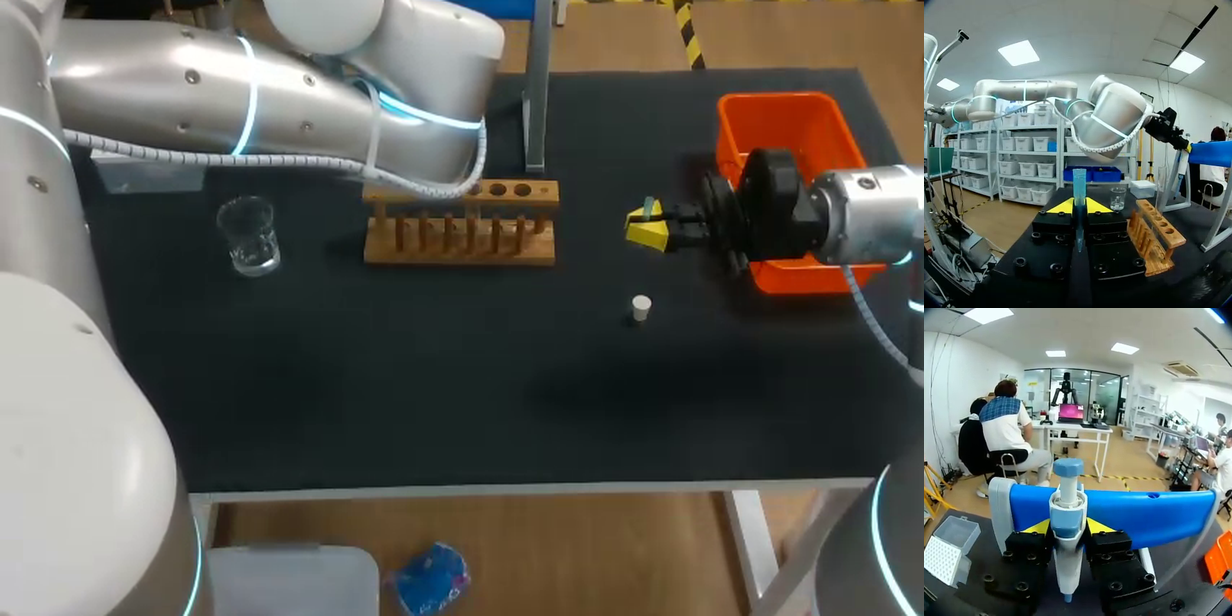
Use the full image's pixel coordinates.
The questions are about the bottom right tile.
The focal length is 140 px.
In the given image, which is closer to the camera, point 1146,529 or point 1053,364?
point 1146,529

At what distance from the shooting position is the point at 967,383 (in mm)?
1699

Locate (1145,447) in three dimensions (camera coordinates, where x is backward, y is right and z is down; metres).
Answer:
(-3.478, 1.877, -0.416)

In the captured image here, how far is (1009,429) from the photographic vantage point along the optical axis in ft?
2.907

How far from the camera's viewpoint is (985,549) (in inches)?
9.60

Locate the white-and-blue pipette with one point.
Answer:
(1067, 548)

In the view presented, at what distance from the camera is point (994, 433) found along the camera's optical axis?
859mm

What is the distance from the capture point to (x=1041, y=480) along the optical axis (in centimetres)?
155.7

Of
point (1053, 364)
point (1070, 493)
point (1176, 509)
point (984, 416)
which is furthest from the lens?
point (1053, 364)

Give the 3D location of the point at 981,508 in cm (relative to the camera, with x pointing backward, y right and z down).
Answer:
(-119.3, -108.6, 52.0)

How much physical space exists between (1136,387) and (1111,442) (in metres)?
2.170

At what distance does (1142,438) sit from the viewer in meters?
4.197

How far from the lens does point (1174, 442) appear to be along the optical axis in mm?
3849

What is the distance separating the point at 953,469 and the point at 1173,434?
4222 mm

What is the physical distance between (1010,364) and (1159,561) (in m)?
5.128

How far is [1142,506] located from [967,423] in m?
1.488

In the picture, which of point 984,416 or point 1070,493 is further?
point 984,416

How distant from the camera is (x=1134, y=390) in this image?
12.150 feet
